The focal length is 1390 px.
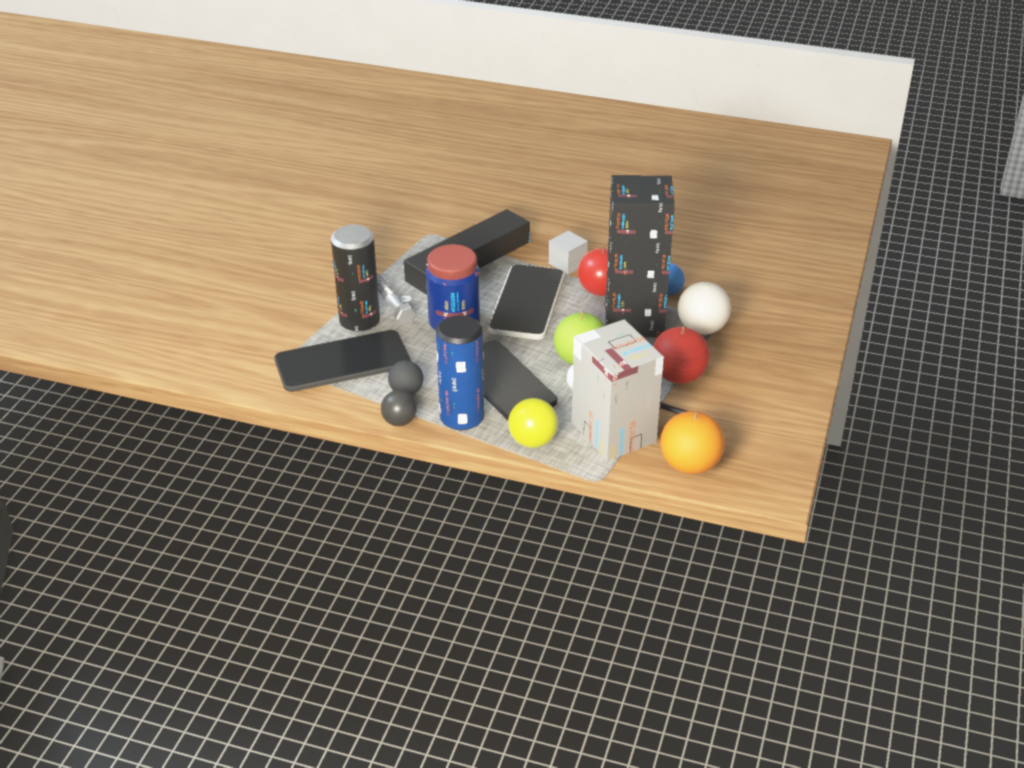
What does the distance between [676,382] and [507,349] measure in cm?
21.8

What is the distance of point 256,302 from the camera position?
1836 millimetres

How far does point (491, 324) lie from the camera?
177.8 centimetres

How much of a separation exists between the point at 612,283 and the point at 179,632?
0.980 meters

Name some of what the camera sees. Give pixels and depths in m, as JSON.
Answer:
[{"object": "can", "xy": [460, 372], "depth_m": 1.569}, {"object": "ball", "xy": [398, 408], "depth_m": 1.605}]

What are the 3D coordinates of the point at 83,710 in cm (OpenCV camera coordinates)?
(-64.9, 49.5, 210.3)

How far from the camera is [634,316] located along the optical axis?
5.737ft

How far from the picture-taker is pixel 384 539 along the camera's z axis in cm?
238.6

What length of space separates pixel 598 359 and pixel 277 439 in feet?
3.936

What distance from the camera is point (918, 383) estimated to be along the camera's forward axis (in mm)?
2718

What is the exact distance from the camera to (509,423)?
1.586 m

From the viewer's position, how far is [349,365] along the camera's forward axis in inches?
67.42

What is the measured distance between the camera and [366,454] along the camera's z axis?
2559 millimetres

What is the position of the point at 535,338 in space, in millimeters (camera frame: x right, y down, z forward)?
(30, -58, 1764)

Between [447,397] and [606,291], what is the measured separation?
30.2cm

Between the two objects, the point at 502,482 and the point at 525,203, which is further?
the point at 502,482

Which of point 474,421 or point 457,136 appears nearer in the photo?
point 474,421

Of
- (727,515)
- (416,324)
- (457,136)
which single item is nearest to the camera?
(727,515)
